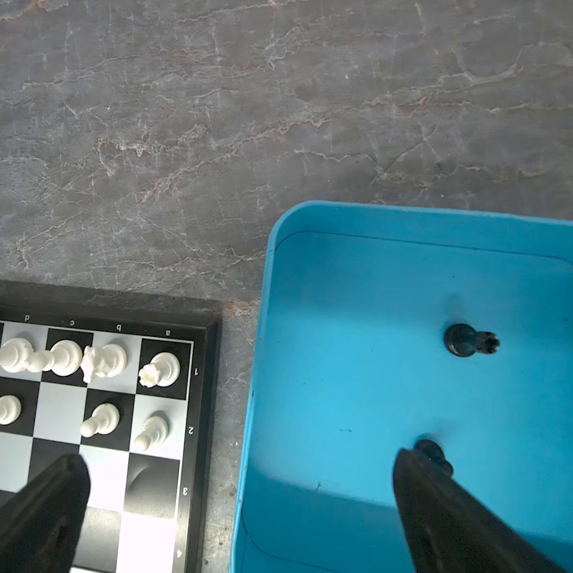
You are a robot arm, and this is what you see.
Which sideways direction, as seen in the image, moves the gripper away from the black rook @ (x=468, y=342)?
left
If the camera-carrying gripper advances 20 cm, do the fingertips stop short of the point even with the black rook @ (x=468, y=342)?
no
